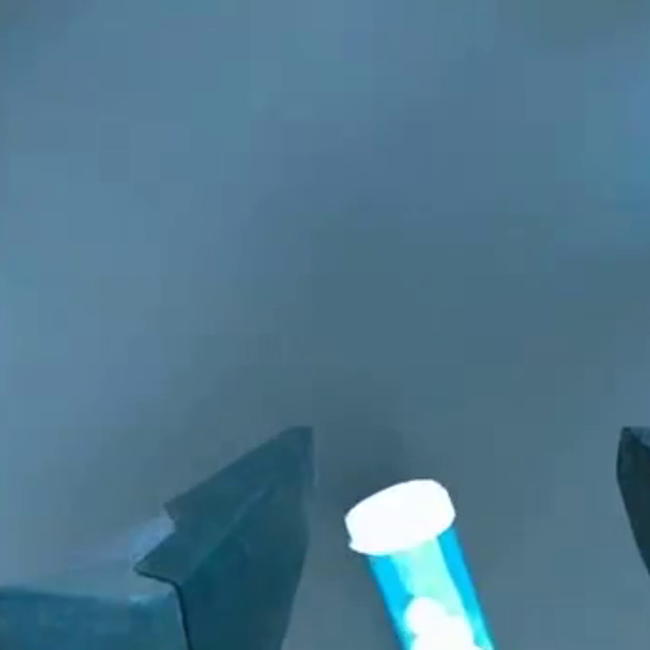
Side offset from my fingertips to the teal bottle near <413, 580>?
0.9 cm left.
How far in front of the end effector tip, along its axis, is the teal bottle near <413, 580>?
Approx. 2.2 cm.
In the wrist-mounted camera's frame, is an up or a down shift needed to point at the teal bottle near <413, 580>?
Down.
